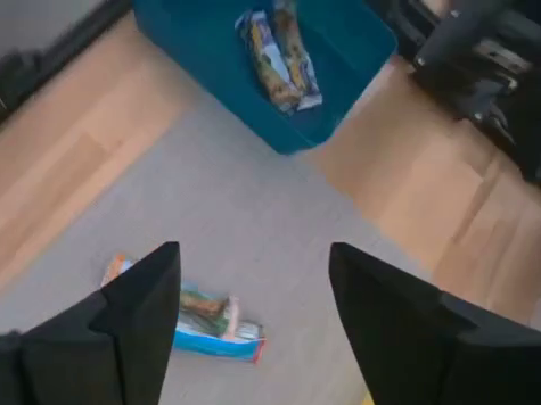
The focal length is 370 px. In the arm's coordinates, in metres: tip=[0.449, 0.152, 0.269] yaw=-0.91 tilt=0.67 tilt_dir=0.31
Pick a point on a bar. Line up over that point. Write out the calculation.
Bar: at (191, 319)
Going straight down, the gripper lands at: (154, 294)
Gap right in the picture ≈ 0.033 m
Gap up in the picture ≈ -0.023 m
Picture right, in the arm's axes = (cos(yaw), sin(yaw)) = (cos(-0.91), sin(-0.91)) = (0.614, -0.790)
Picture up, in the arm's axes = (-sin(yaw), cos(yaw)) = (0.790, 0.614)
Move = gap right * picture right + gap up * picture up = 0.033 * (0.614, -0.790) + (-0.023) * (0.790, 0.614) = (0.002, -0.040) m
Target = tip + move = (0.449, 0.152) + (0.002, -0.040) = (0.451, 0.112) m
Length of the move = sqrt(0.002^2 + (-0.040)^2) = 0.040 m
Already lined up (within 0.02 m)? 0.040 >= 0.02, so no
